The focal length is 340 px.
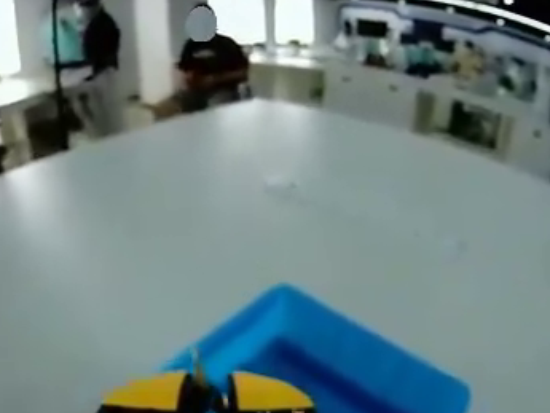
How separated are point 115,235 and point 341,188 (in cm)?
35.3

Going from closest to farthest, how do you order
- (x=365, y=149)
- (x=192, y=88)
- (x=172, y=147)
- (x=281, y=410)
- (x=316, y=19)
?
1. (x=281, y=410)
2. (x=172, y=147)
3. (x=365, y=149)
4. (x=192, y=88)
5. (x=316, y=19)

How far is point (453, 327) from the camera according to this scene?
0.966 ft

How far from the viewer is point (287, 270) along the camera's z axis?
360 millimetres

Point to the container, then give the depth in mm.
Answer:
(362, 397), 222 mm

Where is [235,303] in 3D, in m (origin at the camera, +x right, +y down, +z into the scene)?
(-0.036, 0.092, 0.309)

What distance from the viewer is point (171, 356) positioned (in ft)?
0.81

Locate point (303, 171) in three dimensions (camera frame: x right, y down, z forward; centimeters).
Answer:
(5.2, -6.1, 59.8)

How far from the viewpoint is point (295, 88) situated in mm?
3403

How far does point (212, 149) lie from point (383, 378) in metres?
0.56

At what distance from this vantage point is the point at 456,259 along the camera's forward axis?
39.6cm

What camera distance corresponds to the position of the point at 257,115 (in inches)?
36.64

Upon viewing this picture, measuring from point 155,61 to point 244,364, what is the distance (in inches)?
160.80

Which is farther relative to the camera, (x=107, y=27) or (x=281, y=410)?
(x=107, y=27)

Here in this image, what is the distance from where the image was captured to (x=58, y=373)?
0.676 ft

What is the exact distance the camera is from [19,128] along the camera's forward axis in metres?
2.03

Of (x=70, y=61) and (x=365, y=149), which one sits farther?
(x=70, y=61)

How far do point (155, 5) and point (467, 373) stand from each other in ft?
13.67
